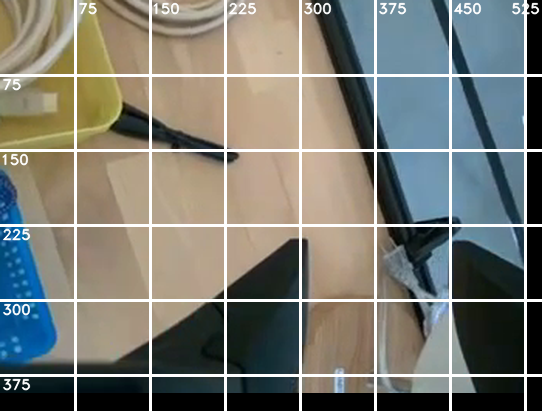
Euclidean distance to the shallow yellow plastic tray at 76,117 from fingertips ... 0.334 m
